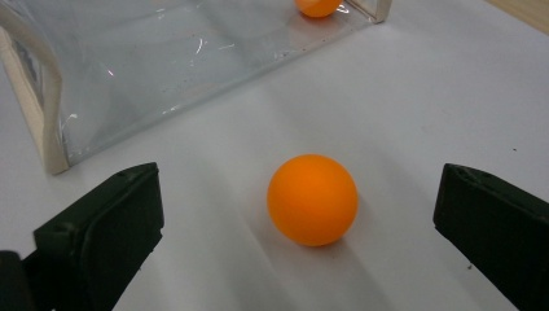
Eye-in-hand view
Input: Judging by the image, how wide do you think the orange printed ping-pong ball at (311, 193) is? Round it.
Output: Approximately 4cm.
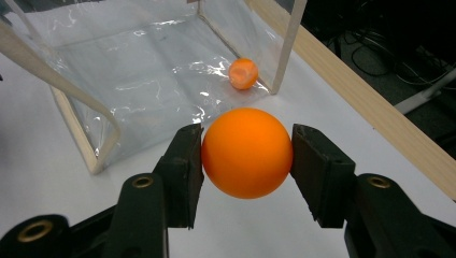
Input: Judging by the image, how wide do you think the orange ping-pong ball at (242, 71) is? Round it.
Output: Approximately 4cm.
